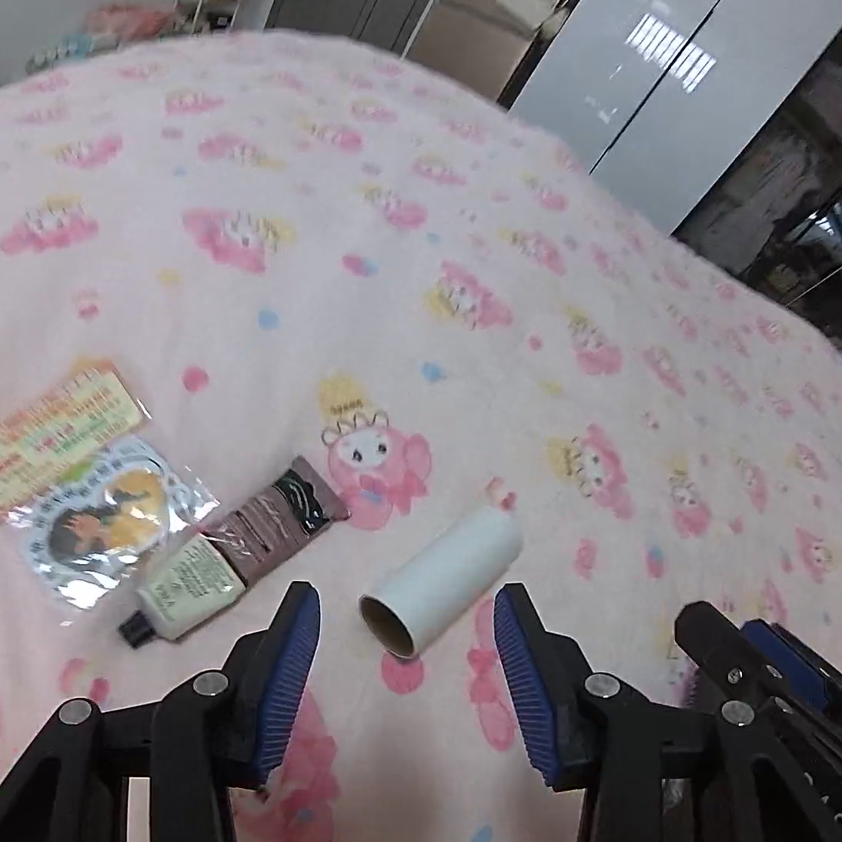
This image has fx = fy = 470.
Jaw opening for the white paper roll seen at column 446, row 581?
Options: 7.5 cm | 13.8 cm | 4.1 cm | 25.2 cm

4.1 cm

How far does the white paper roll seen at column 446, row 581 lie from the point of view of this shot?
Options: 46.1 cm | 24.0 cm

24.0 cm

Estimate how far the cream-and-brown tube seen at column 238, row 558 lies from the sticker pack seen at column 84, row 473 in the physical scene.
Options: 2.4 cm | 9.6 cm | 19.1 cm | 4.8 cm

9.6 cm

